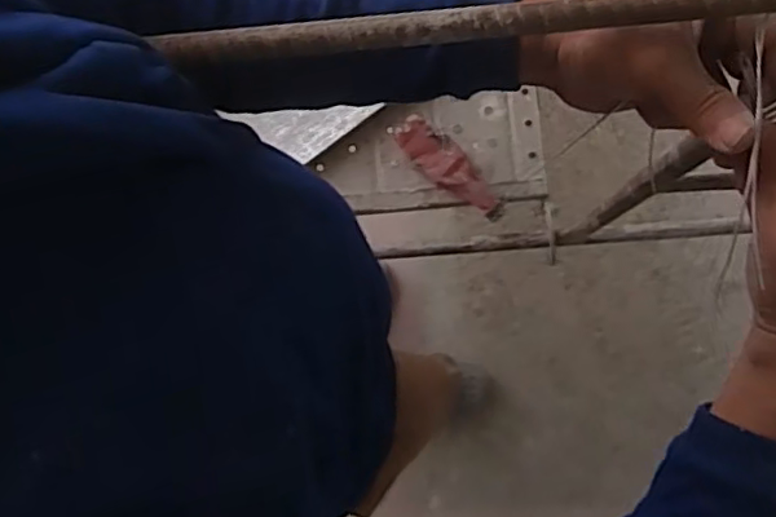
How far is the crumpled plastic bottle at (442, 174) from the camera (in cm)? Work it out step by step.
Opposite edges: (401, 120), (495, 220)
True span ≈ 20.6 cm
Span in pixels = √((495 − 401)² + (220 − 120)²) = 137 px
Focal length ≈ 730 px
Depth = focal length × true span ÷ span in pixels = 730 × 20.6 ÷ 137 = 109.8 cm
